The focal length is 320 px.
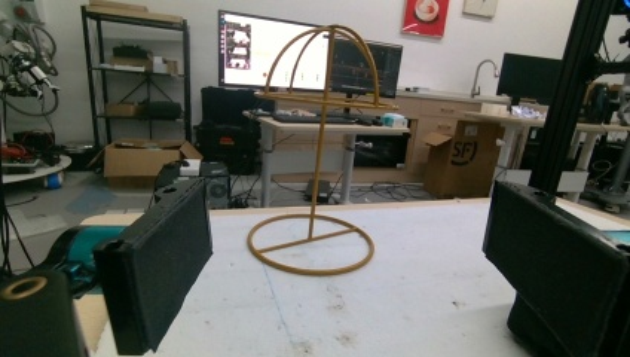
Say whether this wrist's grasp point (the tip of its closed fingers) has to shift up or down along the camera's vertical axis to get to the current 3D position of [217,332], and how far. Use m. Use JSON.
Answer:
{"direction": "down", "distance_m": 0.115}

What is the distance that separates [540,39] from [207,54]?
11.375ft

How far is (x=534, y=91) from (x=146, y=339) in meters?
3.464

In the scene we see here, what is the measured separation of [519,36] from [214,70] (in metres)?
3.162

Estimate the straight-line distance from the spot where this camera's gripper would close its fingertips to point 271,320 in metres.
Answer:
0.201

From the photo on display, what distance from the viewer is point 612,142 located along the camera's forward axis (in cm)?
309.0

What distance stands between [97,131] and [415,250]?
301.0 centimetres

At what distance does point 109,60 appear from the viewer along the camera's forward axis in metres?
2.780

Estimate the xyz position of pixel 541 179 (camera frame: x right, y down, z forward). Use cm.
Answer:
(95.8, 0.4, 135.6)

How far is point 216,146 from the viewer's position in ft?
9.231

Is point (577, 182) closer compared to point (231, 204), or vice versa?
point (231, 204)

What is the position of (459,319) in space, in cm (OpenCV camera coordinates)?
(13.2, 12.8, 29.3)

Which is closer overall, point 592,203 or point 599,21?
point 599,21

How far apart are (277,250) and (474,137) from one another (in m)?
2.628

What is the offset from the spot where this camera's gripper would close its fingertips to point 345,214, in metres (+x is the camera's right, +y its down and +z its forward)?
(0.038, 0.051, 0.401)

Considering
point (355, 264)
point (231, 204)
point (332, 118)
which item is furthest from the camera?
point (231, 204)

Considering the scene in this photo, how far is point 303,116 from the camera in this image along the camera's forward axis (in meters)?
1.788

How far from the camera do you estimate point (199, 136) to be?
2.780 m

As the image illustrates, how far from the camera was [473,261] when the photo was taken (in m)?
0.402

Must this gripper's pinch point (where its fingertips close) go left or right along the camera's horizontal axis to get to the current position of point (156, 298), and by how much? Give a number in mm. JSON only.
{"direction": "left", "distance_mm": 44}

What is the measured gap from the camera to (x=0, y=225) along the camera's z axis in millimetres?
825

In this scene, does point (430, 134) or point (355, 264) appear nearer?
point (355, 264)

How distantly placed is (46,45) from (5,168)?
3.806 feet

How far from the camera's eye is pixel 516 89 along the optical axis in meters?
2.823

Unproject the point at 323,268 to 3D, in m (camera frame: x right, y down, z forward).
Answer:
(0.009, 0.100, 0.358)

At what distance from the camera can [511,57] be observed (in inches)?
109.12

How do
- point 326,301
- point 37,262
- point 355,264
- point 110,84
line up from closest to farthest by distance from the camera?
point 326,301 → point 355,264 → point 37,262 → point 110,84
